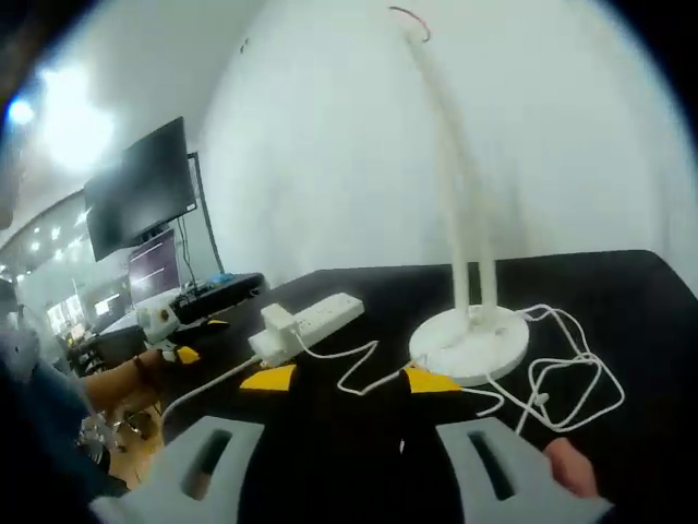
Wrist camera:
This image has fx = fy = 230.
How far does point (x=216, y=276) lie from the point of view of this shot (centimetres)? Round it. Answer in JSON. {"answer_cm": 172}
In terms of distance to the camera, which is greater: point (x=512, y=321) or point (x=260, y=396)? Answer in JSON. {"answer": "point (x=512, y=321)"}
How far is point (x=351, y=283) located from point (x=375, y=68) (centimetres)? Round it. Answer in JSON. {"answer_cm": 66}
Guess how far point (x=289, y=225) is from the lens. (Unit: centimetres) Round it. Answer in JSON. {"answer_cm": 106}
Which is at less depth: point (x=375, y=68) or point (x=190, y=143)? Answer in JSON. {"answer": "point (x=375, y=68)"}
